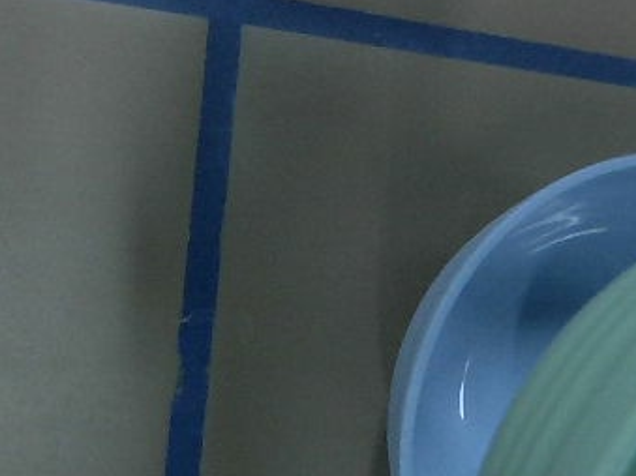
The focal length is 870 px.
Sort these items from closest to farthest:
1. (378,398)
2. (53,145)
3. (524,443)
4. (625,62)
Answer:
(524,443) → (53,145) → (378,398) → (625,62)

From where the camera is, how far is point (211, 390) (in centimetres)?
26.6

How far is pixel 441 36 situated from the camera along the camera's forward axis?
282 mm

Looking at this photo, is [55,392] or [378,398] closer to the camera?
[55,392]

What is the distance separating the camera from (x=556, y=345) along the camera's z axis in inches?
5.68

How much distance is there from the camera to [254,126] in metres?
0.268

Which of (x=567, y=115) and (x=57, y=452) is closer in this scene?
(x=57, y=452)

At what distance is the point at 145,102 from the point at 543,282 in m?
0.134

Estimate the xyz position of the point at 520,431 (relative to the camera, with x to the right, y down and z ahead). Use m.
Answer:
(0.032, 0.031, 0.134)

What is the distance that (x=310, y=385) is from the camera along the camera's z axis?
272 millimetres

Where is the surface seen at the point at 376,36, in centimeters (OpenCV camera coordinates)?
(1.9, -6.4, 27.7)

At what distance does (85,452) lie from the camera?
0.846 ft

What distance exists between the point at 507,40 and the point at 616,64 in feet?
0.137

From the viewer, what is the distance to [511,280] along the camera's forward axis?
0.878 ft

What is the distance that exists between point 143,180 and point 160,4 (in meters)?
0.052

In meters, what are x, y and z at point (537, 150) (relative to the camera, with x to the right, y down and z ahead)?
(0.074, -0.029, 0.290)

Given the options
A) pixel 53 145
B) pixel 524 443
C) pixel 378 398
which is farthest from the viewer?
pixel 378 398

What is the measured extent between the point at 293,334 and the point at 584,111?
12.5 cm

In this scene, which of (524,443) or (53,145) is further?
(53,145)

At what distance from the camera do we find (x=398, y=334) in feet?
0.914

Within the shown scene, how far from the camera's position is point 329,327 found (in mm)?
274

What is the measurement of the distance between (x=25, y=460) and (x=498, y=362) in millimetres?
144
